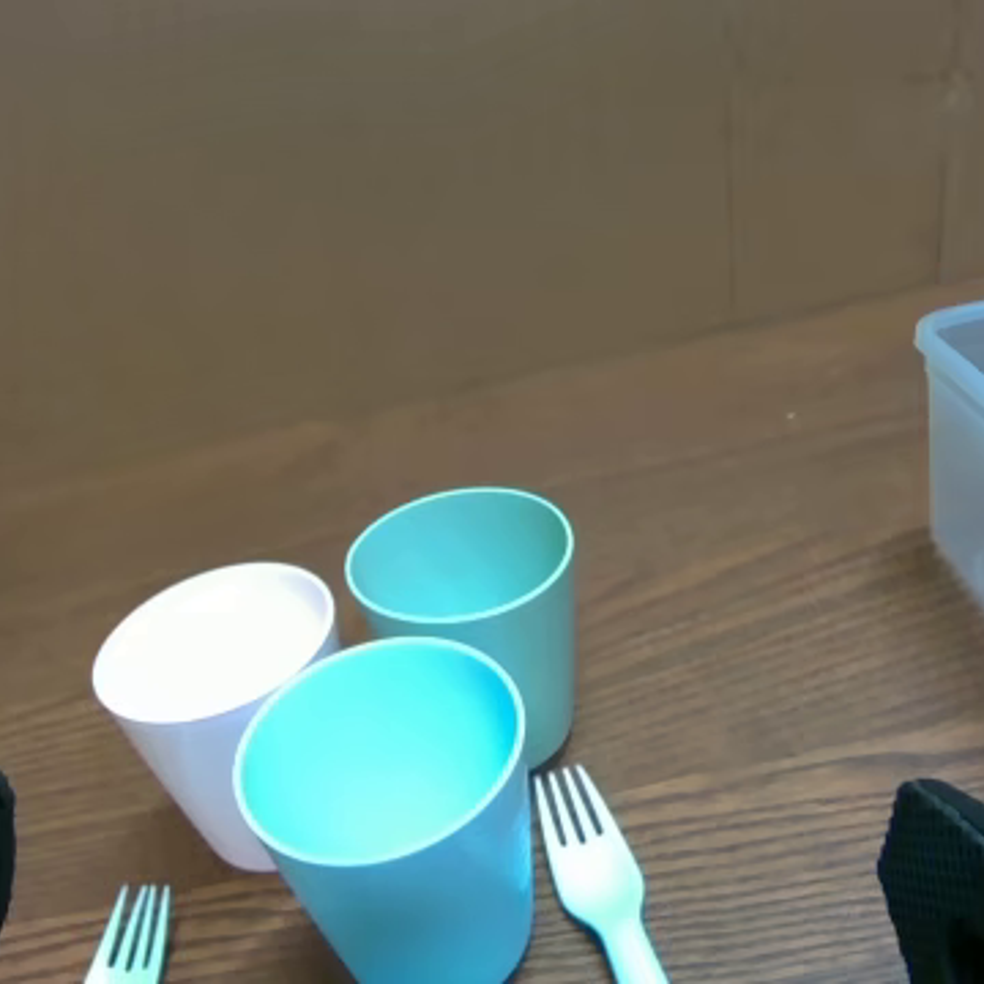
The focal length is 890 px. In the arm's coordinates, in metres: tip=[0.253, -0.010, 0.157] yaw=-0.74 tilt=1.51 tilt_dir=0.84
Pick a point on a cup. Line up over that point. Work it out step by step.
Cup: pixel (209, 646)
Spot straight below the gripper: below the picture
Gap right in the picture ≈ -0.103 m
Gap up in the picture ≈ 0.170 m
Picture right, in the arm's axes = (cos(yaw), sin(yaw)) = (cos(-0.74), sin(-0.74)) = (0.738, -0.674)
Picture up, in the arm's axes = (-sin(yaw), cos(yaw)) = (0.674, 0.738)
Move = gap right · picture right + gap up · picture up = -0.103 · (0.738, -0.674) + 0.170 · (0.674, 0.738) = (0.039, 0.195) m
Target = tip + move = (0.253, -0.010) + (0.039, 0.195) = (0.292, 0.185) m
Distance to move = √(0.039² + 0.195²) = 0.199 m
Already lined up (within 0.02 m)? 0.199 ≥ 0.02, so no
